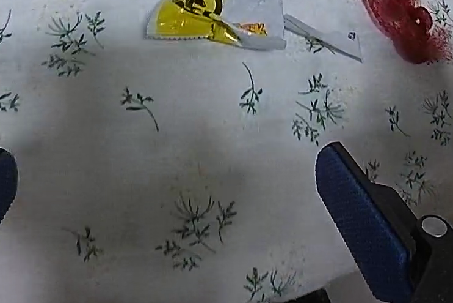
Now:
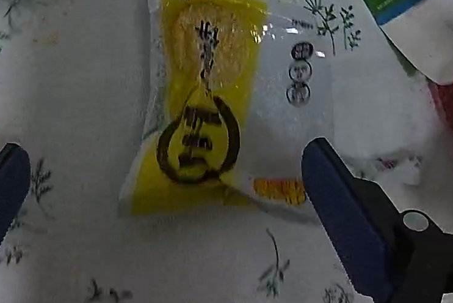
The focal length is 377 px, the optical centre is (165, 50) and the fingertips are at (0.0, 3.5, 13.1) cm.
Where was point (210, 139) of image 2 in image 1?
[204, 0]
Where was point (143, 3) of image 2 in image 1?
out of view
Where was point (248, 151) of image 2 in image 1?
[228, 10]
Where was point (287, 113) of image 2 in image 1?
out of view
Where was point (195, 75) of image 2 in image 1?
out of view
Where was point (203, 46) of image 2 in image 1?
out of view
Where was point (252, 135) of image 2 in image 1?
[230, 2]
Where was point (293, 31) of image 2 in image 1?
out of view
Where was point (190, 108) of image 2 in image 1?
out of view
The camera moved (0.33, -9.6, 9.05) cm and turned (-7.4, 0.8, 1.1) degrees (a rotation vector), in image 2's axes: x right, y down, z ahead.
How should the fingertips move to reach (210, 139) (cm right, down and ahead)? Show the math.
Same point in image 1: (204, 0)
Lens distortion: small
Corrected for the turn = (204, 0) rotated by (7.4, -0.8, -1.1) degrees = (198, -51)
Disparity in y = -51 − 139 = -190 px
Pixels from centre = -51 − 50 = -101 px
Depth = (focal length × move down − pixels from centre × move ahead) / disparity = (377 × (-9.6) − (-101) × 9.05) / (-190) = (-3619.2 − (-914.05)) / (-190) = -2705.15 / (-190) = 14.2 cm
Right of the camera ≈ 1.8 cm
Down from the camera ≈ 3.5 cm
From the fingertips = (right, down, depth) − fingertips = (1.8, 3.5, 14.2) − (0.0, 3.5, 13.1) = (1.8, 0.0, 1.1) cm
Would closing now pinch that exact spot? maybe
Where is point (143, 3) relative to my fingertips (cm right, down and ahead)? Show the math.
Same point in image 1: out of view, so can't triangulate
Estimated depth ≈ 16.5 cm
Right of the camera = (x − centre x) × depth / focal length = (143 − 165) × 16.5 / 377 = -1.0 cm
Down from the camera = (y − centre y) × depth / focal length = (3 − 50) × 16.5 / 377 = -2.1 cm
From the fingertips = (right, down, depth) − fingertips = (-1.0, -2.1, 16.5) − (0.0, 3.5, 13.1) = (-1.0, -5.6, 3.4) cm
Would closing now pinch that exact spot? no
